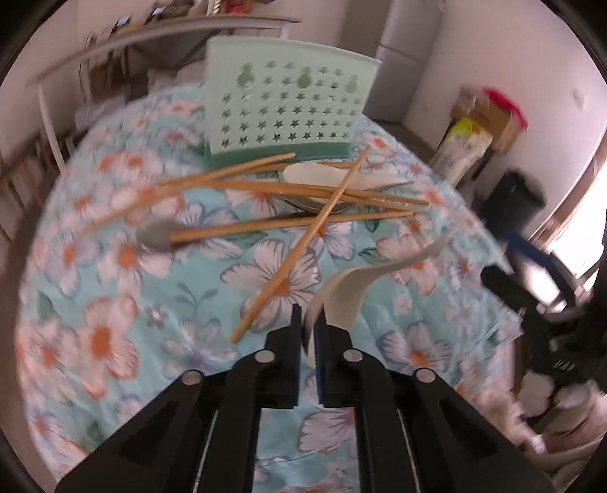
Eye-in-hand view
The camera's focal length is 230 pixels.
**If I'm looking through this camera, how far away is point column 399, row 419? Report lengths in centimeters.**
The depth is 5 centimeters.

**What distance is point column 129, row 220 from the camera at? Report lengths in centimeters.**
About 15 centimeters.

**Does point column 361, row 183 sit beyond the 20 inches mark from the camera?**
No

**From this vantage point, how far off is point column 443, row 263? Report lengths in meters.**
Somewhere near 0.20 meters.

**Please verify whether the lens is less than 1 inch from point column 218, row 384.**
No

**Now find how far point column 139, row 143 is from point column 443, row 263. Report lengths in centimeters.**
It's about 37 centimeters.

